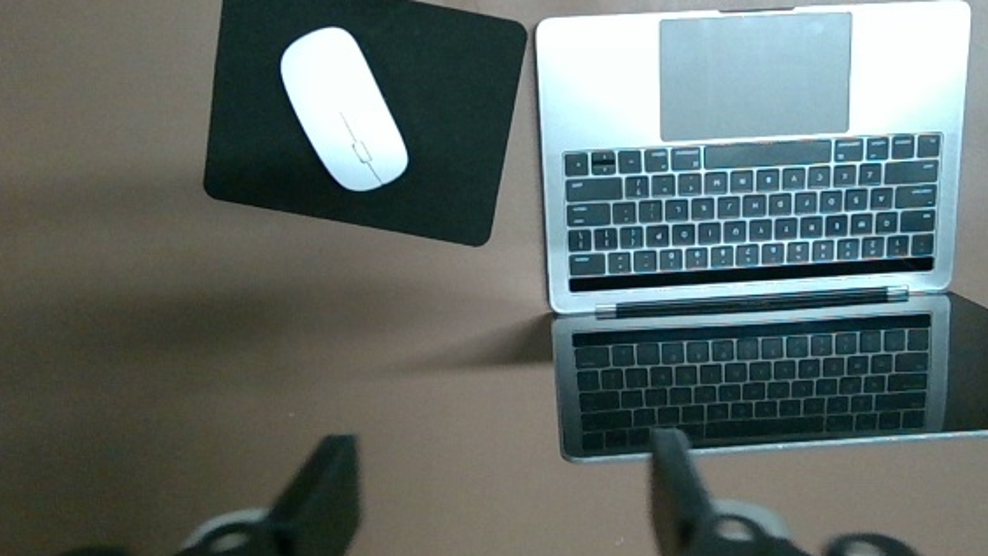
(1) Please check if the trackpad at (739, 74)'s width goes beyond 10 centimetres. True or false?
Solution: false
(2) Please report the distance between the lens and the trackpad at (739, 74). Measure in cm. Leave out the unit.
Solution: 47
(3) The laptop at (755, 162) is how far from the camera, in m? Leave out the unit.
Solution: 0.48
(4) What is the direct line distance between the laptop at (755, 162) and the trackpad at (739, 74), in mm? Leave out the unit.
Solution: 63
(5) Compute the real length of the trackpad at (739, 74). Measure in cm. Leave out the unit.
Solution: 13
